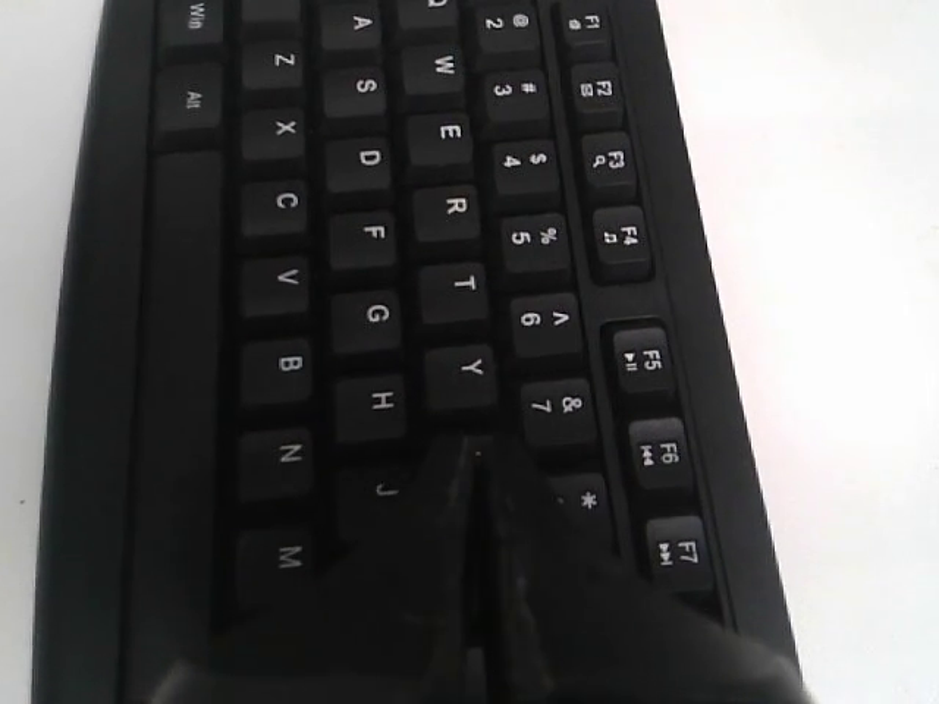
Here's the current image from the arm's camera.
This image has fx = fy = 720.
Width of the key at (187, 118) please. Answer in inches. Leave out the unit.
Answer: 0.6
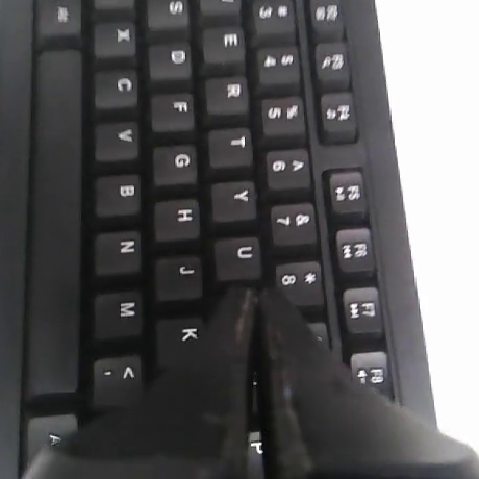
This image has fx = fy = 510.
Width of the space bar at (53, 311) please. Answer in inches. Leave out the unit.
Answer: 0.7
